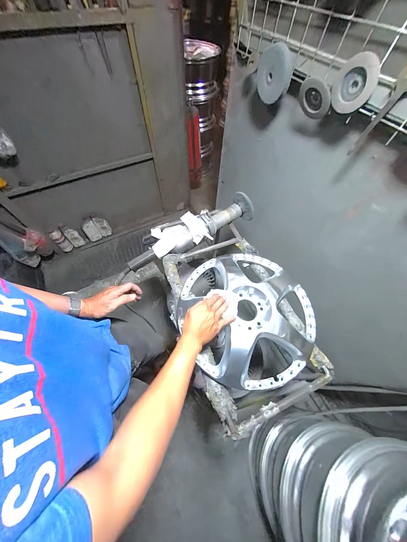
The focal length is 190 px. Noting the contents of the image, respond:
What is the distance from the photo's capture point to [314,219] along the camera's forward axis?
27.39 inches

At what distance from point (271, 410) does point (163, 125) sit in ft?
4.997

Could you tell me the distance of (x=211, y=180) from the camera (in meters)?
1.965

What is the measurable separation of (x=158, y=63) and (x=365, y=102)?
102.6 cm

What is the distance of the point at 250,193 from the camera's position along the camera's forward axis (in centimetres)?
93.8

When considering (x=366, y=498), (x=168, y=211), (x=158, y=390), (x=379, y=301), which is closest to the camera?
(x=158, y=390)

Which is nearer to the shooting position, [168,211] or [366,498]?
[366,498]

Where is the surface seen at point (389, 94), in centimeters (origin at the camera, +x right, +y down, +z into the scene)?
(37.7, -35.8, 38.0)

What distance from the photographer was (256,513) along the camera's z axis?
0.856m

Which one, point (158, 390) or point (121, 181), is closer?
point (158, 390)

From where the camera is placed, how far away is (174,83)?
3.409 ft

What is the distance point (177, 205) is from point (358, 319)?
1555 millimetres

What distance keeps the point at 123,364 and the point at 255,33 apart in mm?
1030

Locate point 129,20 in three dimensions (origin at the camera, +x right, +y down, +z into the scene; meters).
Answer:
(-0.308, -1.037, 0.775)

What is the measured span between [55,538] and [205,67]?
6.795 feet

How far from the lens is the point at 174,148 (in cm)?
146.4

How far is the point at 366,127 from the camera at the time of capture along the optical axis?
1.424 feet

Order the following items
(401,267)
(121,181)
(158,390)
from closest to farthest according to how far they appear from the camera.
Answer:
(158,390), (401,267), (121,181)

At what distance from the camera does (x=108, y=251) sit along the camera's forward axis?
60.05 inches

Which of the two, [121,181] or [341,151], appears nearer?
[341,151]

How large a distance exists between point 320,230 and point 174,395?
0.718 meters

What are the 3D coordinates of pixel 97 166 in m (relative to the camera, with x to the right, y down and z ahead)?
(-0.659, -0.647, 1.161)

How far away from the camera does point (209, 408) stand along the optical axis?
40.38 inches
